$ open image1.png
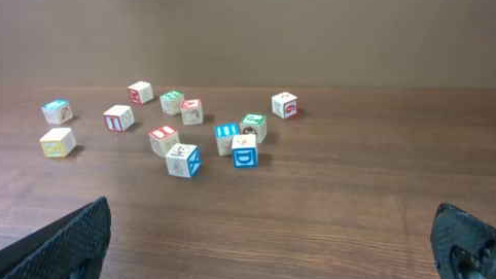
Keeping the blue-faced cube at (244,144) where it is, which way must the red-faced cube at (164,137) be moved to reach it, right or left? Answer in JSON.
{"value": "right"}
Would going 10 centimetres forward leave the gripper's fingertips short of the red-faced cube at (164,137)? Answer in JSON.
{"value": true}
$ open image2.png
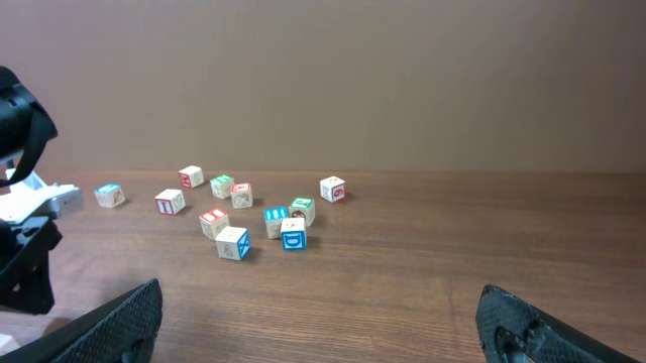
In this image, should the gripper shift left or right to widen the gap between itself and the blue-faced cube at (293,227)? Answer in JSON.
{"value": "right"}
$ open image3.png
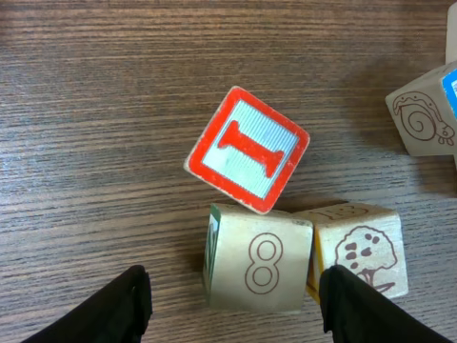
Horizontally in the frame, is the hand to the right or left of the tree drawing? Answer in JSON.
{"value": "left"}
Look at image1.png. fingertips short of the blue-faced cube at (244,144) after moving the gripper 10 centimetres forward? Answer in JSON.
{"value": true}
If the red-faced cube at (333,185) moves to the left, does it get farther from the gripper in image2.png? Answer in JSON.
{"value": false}
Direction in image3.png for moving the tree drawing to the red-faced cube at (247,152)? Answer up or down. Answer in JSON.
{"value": "up"}
